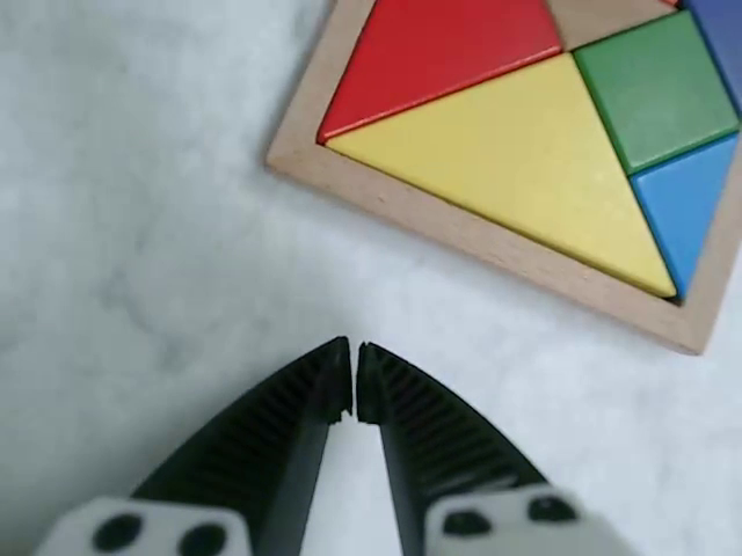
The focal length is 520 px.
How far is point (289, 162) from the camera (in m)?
0.141
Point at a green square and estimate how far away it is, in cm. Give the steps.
Location: (655, 83)
Endpoints: (632, 30), (684, 152)
Size in the image = sqrt((684 - 632)**2 + (152 - 30)**2) = 133 px
True size ~ 3.7 cm
Distance = focal length * true size / size in the image = 520 * 3.7 / 133 = 14.5 cm
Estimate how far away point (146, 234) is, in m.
0.145
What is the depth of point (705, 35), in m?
0.148
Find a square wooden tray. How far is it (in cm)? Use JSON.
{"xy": [684, 327], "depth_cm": 14.1}
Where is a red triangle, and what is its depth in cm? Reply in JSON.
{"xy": [423, 51], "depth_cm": 14.5}
